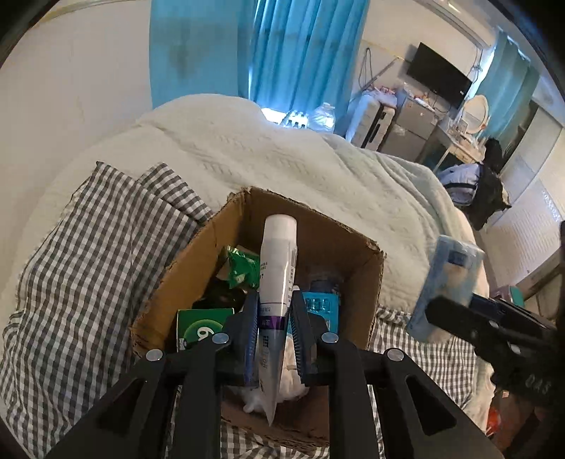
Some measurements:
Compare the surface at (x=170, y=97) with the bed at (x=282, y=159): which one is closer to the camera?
the bed at (x=282, y=159)
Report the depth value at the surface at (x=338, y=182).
0.549 metres
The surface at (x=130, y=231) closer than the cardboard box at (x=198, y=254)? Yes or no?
no
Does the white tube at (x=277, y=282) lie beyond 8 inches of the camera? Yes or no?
no
